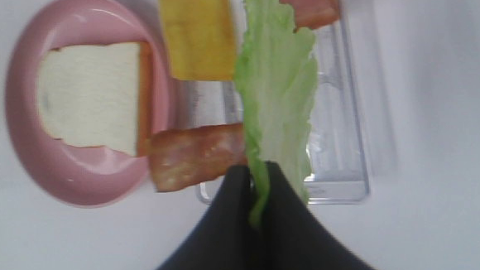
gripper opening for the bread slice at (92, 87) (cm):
10
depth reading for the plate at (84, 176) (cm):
42
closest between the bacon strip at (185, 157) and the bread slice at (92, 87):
bacon strip
